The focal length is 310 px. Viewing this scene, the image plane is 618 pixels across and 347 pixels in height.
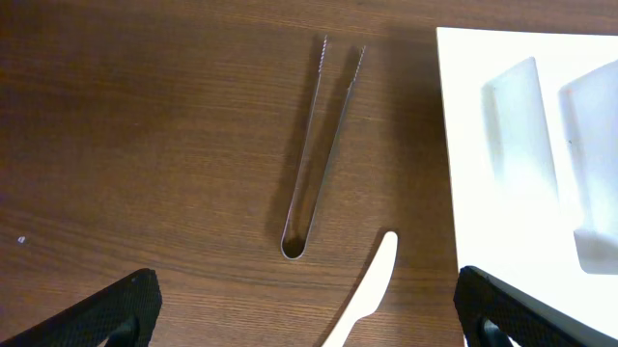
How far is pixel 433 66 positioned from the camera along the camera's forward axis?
0.34 meters

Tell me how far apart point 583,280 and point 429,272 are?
0.365 ft

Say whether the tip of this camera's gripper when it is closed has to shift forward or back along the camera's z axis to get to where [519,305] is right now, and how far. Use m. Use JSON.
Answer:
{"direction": "back", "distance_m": 0.026}

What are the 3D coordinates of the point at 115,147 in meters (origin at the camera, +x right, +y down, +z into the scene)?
(-0.189, -0.026, 0.301)

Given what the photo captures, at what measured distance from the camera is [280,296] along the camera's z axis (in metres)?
0.27

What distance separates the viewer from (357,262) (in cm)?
28.2

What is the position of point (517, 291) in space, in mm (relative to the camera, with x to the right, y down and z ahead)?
(50, 29, 76)

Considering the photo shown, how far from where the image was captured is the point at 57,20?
0.34 m

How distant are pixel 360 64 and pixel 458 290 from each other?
0.934 feet

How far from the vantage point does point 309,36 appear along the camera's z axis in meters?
0.34

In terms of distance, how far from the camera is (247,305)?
10.60 inches

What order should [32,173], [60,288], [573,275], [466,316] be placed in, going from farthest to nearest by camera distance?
[32,173] > [60,288] > [573,275] > [466,316]

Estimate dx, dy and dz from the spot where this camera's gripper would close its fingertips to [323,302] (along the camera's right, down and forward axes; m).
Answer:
(0.013, 0.077, 0.177)

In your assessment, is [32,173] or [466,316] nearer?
[466,316]

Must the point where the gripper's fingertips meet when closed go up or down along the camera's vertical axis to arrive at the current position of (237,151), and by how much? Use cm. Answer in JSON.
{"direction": "up", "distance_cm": 5.6}

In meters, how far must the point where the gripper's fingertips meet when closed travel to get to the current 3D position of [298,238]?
0.19

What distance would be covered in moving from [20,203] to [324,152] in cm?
28.5

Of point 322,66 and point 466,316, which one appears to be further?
point 322,66

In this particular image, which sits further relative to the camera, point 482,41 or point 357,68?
point 357,68

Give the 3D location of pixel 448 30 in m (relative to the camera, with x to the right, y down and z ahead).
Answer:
(0.128, -0.134, 0.289)

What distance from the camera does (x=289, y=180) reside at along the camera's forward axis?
0.30 metres

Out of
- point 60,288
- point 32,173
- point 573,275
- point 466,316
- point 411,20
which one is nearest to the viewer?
point 466,316

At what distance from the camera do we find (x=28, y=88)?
31.5 cm

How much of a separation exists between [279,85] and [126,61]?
0.16 metres

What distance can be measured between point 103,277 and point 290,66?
265mm

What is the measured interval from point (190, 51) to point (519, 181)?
1.150 feet

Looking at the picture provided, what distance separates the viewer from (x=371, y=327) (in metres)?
0.27
